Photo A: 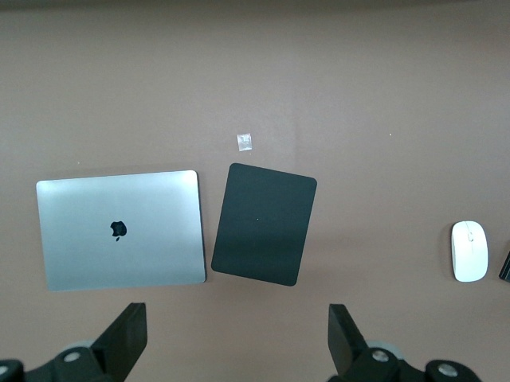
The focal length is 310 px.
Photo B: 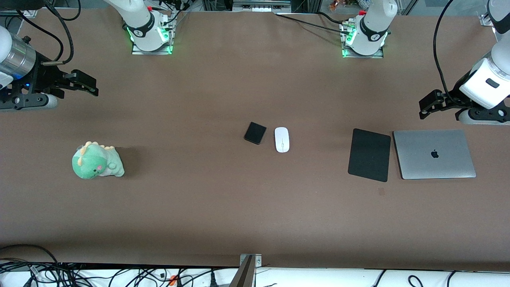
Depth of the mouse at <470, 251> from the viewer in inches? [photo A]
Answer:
The mouse at <470, 251> sits about 21 inches away.
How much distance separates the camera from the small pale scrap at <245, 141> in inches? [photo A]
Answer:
The camera is 22 inches from the small pale scrap at <245, 141>.
